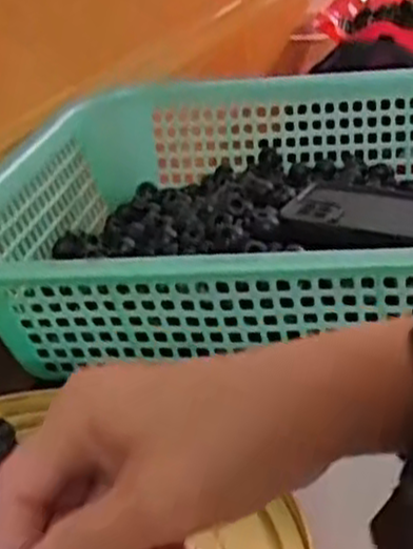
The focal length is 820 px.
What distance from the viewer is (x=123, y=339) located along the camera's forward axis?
0.466 meters

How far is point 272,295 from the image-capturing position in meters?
0.417

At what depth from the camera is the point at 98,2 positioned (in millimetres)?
1150

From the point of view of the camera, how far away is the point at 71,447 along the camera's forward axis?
268 millimetres

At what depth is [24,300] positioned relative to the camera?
0.461 meters

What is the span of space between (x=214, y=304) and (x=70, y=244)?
0.593 ft

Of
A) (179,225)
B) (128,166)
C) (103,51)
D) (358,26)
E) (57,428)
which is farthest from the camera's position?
(103,51)

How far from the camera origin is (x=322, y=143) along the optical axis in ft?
2.124

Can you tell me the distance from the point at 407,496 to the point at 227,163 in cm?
44.8

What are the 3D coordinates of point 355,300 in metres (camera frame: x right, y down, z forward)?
(0.075, 0.013, 0.411)

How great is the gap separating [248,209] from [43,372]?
0.166 metres

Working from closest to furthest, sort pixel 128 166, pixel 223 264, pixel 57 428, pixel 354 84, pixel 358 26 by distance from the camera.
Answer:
pixel 57 428 → pixel 223 264 → pixel 354 84 → pixel 128 166 → pixel 358 26

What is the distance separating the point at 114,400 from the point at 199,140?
43.6cm

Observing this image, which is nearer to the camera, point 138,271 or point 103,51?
point 138,271

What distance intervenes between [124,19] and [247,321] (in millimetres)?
825

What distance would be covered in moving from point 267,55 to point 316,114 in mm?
514

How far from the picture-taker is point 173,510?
0.255m

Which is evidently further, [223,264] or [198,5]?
[198,5]

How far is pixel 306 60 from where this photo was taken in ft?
3.662

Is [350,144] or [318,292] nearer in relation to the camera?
[318,292]

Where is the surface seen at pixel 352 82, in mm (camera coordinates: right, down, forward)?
(110, -143, 624)

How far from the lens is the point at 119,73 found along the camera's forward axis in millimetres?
1251

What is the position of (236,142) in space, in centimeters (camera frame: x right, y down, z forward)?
(2.4, -10.4, 66.3)
